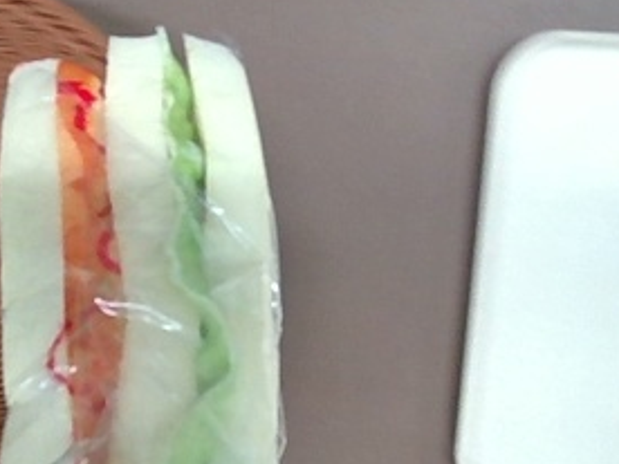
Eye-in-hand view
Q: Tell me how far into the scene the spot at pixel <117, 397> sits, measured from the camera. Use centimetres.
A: 13
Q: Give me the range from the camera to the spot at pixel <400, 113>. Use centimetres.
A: 47
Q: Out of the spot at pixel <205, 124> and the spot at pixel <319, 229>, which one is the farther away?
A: spot at pixel <319, 229>
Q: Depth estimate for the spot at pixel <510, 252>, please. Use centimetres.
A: 48
